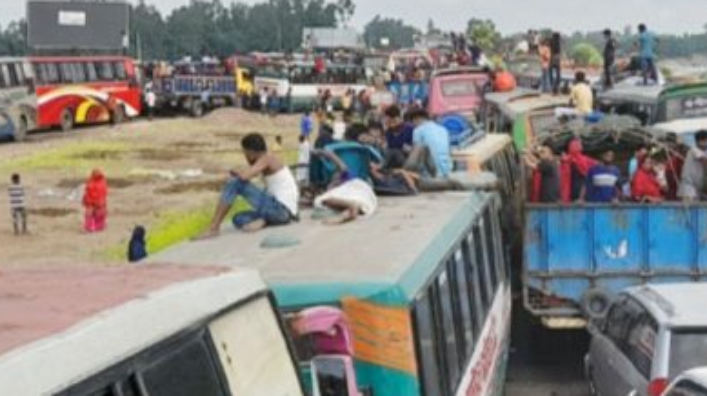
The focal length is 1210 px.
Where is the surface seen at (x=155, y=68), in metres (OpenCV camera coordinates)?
(-9.77, -6.45, 60.56)

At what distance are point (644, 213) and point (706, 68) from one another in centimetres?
5954

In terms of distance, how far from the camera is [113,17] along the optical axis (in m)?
63.1

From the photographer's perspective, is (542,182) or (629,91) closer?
(542,182)

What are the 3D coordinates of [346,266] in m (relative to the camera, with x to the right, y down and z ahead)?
(-0.04, 0.38, 6.75)

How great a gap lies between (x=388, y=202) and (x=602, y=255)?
4.20 meters

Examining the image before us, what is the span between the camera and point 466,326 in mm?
9118

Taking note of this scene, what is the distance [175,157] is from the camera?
4002 centimetres

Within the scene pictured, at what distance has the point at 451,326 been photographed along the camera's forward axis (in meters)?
8.27

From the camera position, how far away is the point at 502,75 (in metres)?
27.2

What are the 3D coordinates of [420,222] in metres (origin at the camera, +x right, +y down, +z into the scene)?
(0.49, 0.18, 8.83)

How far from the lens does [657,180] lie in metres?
15.5

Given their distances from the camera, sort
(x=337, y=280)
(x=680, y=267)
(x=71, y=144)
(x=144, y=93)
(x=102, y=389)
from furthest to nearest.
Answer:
(x=144, y=93), (x=71, y=144), (x=680, y=267), (x=337, y=280), (x=102, y=389)

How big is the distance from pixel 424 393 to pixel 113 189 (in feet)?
87.2

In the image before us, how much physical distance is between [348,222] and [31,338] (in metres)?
5.31

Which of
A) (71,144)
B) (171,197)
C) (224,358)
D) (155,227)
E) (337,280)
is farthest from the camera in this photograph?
(71,144)

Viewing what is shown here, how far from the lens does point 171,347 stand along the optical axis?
3.96 m

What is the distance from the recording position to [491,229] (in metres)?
12.2

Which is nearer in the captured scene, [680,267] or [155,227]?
[680,267]

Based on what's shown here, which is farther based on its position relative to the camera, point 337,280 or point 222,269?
point 337,280

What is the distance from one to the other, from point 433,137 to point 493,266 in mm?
2267

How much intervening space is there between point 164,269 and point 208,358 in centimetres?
68

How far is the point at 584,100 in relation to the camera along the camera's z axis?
21895mm
